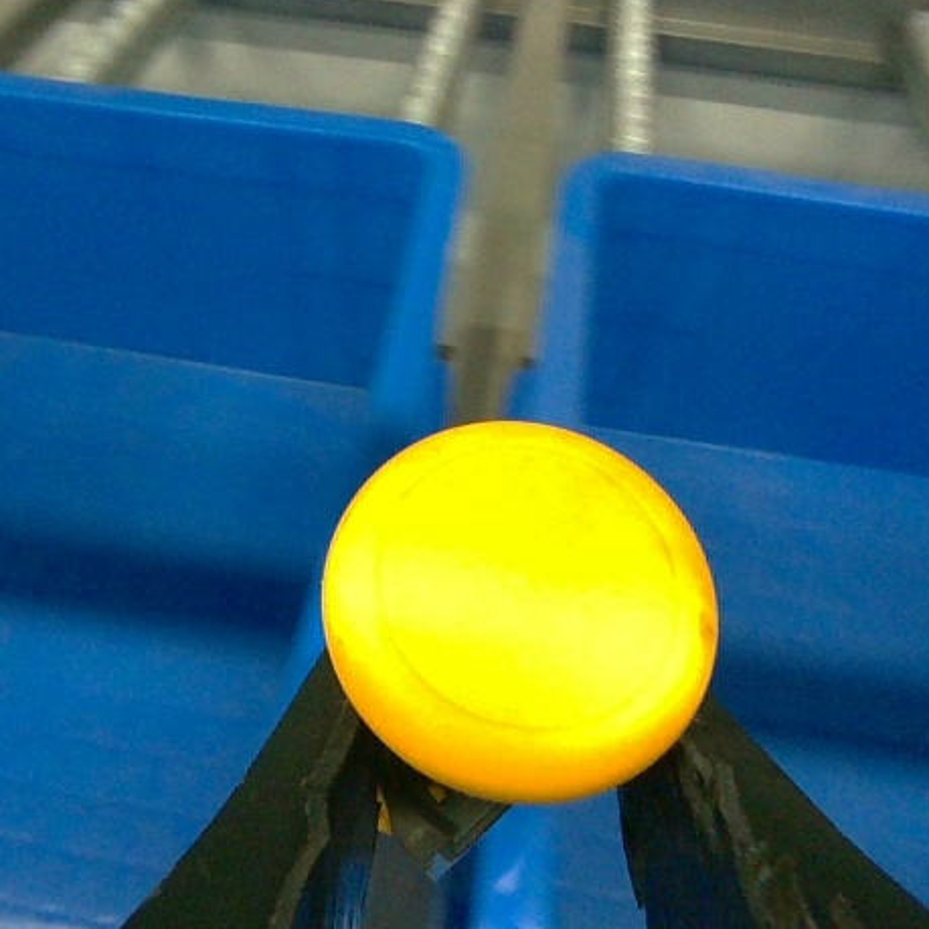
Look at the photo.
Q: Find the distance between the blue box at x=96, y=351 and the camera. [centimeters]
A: about 46.0 cm
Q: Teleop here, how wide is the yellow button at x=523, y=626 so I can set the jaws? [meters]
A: about 0.035 m
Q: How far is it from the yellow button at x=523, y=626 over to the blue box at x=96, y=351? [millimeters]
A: about 442 mm
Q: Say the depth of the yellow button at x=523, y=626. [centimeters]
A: about 6.9 cm
